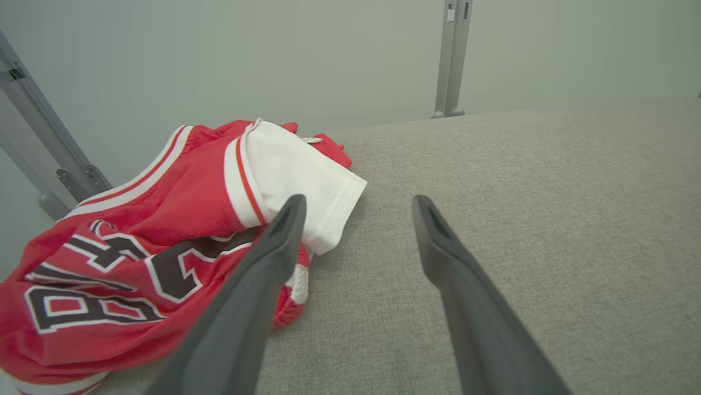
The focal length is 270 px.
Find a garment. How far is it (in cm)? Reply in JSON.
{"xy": [108, 291], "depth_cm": 14.0}
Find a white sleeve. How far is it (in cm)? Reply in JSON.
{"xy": [293, 170], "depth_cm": 20.4}
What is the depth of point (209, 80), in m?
0.579
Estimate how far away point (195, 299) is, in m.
0.145
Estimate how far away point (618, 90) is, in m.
0.761
